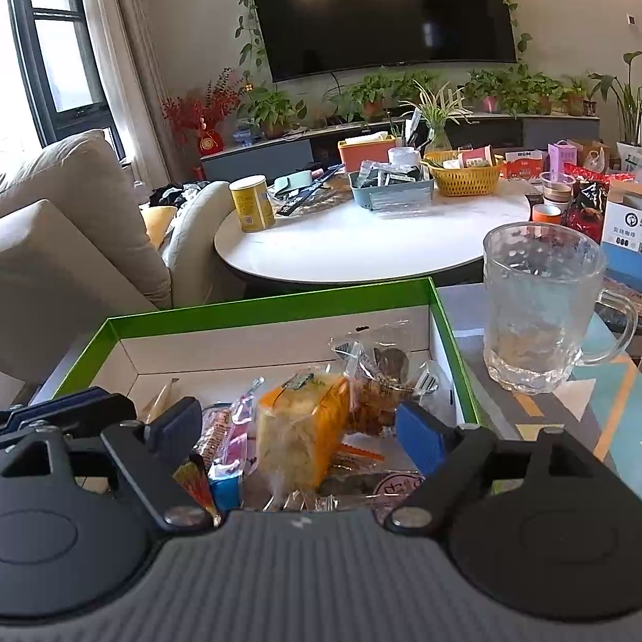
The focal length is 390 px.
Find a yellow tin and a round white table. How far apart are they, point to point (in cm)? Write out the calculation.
Yellow tin: at (251, 204), depth ≈ 84.0 cm
Round white table: at (347, 243), depth ≈ 71.0 cm
Offset across the image ≈ 22.7 cm
Depth offset = 84.0 - 71.0 = 13.0 cm
Distance = √(offset across the image² + depth offset²) = √(22.7² + 13.0²) = 26.2 cm
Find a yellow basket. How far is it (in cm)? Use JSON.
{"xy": [466, 175], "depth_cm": 76.8}
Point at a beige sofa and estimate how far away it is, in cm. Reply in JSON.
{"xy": [25, 243], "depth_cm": 38.6}
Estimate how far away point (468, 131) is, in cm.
197.7
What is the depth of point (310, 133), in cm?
206.6
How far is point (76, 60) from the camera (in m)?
1.59
